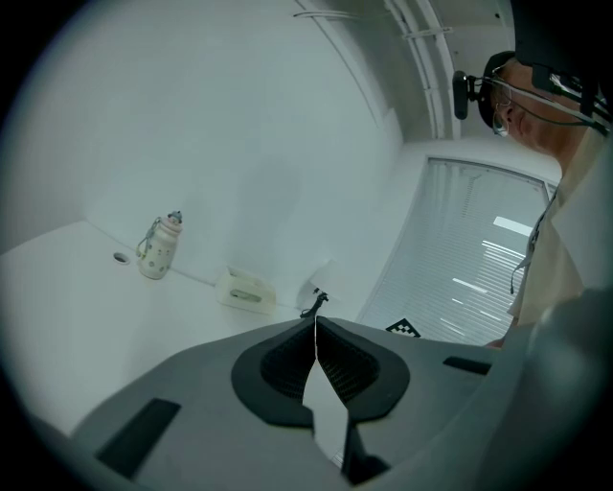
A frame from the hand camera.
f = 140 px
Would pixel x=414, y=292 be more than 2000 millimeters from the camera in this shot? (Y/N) N.
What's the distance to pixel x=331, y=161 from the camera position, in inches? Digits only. 28.4
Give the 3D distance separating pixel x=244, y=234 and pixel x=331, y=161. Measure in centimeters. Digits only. 57.8
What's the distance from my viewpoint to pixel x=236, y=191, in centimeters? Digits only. 48.6
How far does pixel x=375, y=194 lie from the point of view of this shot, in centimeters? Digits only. 105.8
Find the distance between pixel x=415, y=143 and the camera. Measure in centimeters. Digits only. 106.4
